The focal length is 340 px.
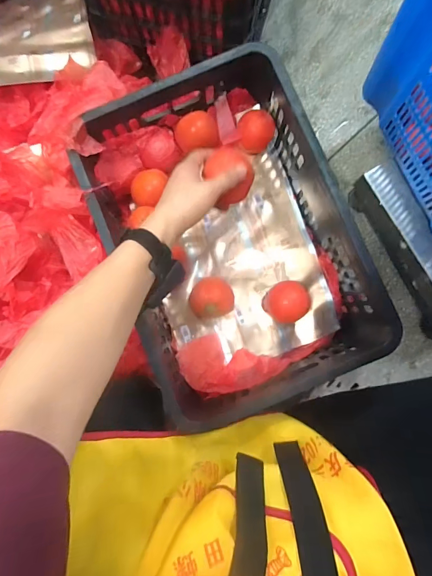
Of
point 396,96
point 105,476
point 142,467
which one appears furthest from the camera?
point 396,96

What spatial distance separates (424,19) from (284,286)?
0.385m

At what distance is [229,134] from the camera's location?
57.3 cm

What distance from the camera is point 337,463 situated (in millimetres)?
382

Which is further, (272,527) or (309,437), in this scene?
(309,437)

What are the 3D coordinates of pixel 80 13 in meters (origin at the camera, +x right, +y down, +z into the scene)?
(-0.258, -0.524, 0.643)

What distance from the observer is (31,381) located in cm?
26.2

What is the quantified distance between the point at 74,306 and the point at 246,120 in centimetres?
44.4

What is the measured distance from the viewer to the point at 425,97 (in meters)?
0.457

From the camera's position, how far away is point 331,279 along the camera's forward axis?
0.597 m

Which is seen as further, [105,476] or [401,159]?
[401,159]

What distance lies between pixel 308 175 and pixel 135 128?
292 mm

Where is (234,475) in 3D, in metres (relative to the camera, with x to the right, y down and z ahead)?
(0.021, 0.212, 0.380)

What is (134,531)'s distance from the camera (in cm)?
33.2

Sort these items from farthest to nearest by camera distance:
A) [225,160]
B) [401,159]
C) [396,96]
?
[401,159]
[396,96]
[225,160]

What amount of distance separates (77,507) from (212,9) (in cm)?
74.2

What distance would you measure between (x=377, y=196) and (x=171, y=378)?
0.477m

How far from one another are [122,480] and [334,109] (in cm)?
81.4

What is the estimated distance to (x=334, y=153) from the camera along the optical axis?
750 mm

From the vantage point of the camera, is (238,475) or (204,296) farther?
(204,296)

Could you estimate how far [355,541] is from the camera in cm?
30.9

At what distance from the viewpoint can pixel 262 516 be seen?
1.123ft

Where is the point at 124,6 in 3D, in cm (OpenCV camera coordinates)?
(-16.6, -51.4, 61.5)
